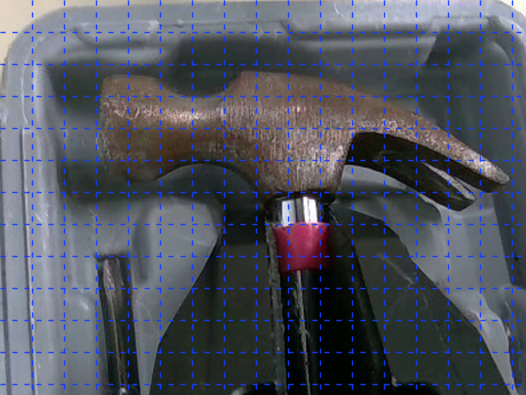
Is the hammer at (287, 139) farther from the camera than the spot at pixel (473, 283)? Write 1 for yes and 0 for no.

0

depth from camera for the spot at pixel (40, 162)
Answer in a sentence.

From where the picture was taken, the spot at pixel (40, 162) is about 9.7 cm away.

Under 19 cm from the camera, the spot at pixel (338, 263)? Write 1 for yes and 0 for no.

1

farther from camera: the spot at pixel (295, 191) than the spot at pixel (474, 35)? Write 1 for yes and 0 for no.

0

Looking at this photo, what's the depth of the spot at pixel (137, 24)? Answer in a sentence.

The spot at pixel (137, 24) lies at roughly 10.4 cm from the camera.

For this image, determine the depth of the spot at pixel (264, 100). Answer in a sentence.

From the viewpoint of this photo, the spot at pixel (264, 100) is 9.7 cm away.

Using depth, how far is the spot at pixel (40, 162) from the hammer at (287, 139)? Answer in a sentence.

The distance of the spot at pixel (40, 162) from the hammer at (287, 139) is about 4.6 cm.

